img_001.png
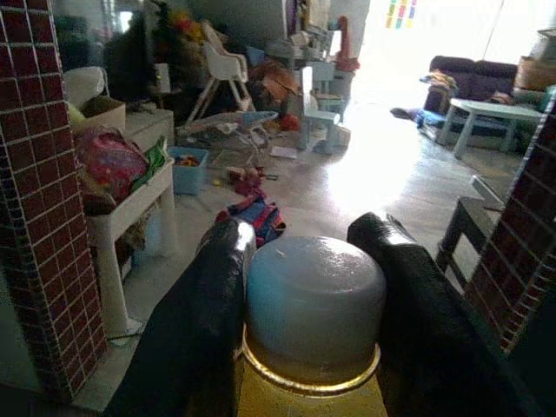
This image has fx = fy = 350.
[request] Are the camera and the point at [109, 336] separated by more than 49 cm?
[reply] yes
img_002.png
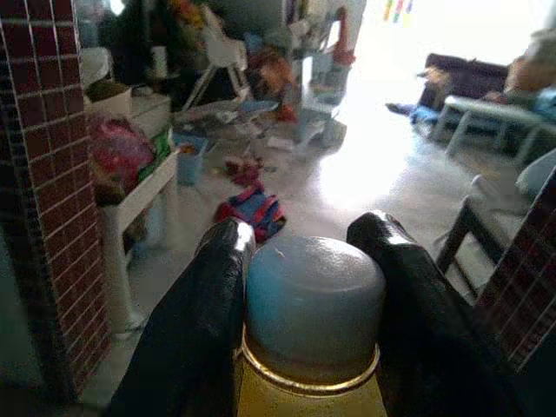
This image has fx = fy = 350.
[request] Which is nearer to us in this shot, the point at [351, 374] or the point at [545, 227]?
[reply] point at [351, 374]
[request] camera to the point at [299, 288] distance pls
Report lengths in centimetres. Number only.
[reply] 6.4
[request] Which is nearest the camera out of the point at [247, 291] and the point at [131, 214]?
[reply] point at [247, 291]
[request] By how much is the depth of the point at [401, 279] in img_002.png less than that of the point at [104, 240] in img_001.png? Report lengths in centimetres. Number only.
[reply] 78.4
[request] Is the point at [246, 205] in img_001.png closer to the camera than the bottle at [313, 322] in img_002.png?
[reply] no
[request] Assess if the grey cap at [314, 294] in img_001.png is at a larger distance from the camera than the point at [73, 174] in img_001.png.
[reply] no
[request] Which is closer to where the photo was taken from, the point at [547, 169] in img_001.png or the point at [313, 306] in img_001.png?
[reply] point at [313, 306] in img_001.png
